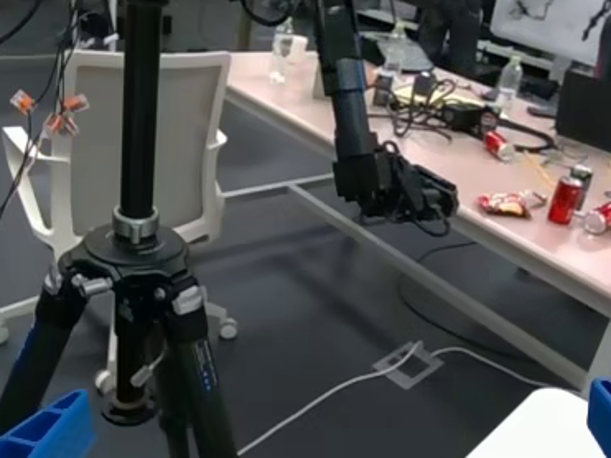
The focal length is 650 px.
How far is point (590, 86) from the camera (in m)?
2.02
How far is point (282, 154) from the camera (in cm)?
364.9
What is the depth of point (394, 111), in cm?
204.7
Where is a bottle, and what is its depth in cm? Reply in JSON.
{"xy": [511, 76], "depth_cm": 220.7}
